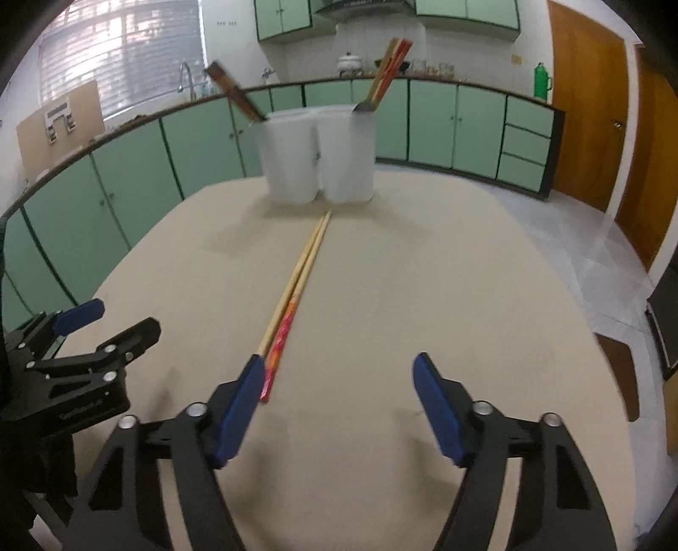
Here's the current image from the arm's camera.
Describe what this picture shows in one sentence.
A kitchen with green cabinets is seen behind a beige table holding two chopsticks and two white containers with more utensils, with black and blue gripper fingers in the foreground.
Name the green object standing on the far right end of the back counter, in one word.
Bottle
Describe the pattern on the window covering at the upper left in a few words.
Horizontal slats
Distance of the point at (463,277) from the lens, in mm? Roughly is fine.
approximately 216 mm
